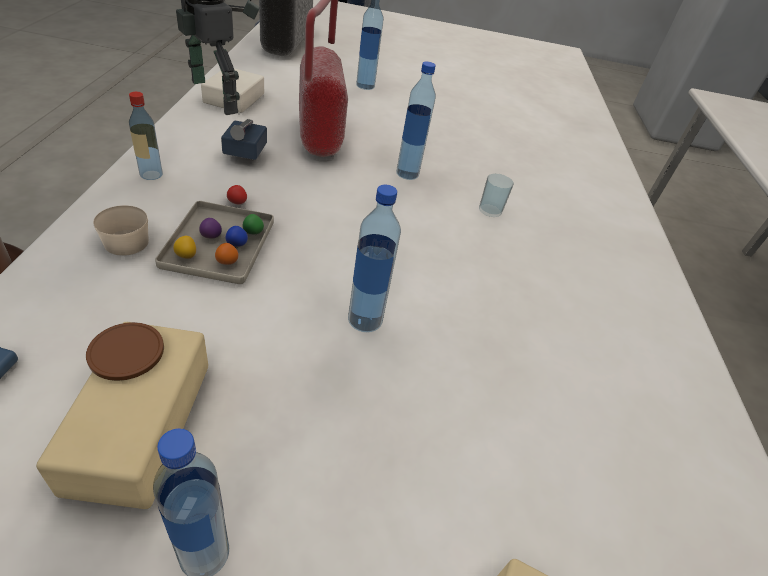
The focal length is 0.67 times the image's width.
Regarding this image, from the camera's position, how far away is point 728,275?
2588 millimetres

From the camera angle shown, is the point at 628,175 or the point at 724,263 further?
the point at 724,263

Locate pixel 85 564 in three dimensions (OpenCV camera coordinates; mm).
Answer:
(-371, 344, 643)

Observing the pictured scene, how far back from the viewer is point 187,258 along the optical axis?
1047mm

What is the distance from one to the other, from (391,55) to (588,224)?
3.776 feet

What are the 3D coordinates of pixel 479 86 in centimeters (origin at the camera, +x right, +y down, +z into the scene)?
(36.2, -76.4, 196.1)

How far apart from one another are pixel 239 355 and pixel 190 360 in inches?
5.25

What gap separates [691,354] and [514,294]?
1.233ft

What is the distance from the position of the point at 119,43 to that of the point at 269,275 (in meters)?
3.405

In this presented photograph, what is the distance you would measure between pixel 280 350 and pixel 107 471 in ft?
1.133

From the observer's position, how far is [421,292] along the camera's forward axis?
3.569 ft

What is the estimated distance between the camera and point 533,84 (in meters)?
2.056

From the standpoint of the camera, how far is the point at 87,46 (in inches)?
136.35

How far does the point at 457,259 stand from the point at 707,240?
226.7 centimetres

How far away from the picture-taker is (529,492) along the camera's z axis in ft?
2.612

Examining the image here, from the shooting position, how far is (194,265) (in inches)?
41.25

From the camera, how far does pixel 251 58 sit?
6.064 ft

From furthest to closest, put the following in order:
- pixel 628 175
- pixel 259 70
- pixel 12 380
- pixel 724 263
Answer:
pixel 724 263
pixel 259 70
pixel 628 175
pixel 12 380

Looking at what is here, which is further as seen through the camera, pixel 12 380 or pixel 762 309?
pixel 762 309

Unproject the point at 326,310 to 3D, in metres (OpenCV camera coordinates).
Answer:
(-0.112, 0.044, 1.012)

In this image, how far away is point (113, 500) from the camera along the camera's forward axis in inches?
26.83

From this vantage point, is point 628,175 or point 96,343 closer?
point 96,343

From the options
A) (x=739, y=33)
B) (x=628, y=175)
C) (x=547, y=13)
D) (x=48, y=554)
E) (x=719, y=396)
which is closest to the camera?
(x=48, y=554)
